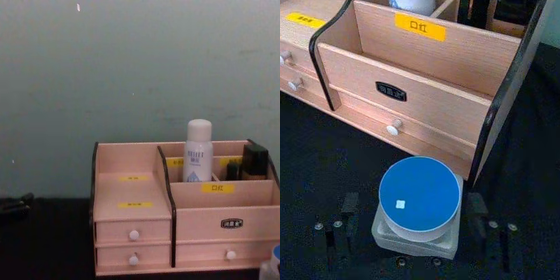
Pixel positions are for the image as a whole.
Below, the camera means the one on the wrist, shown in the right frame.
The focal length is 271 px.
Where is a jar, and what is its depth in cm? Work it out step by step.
Position in the image: (420, 194)
Opposite edges: (420, 157), (420, 242)
Size in the image = 242 - 157 = 85 px
Real size ≈ 5.6 cm
Depth = focal length · real size / size in the image = 271 · 5.6 / 85 = 17.9 cm
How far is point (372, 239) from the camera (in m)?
0.211
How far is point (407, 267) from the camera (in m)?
0.100
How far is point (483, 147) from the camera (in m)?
0.187
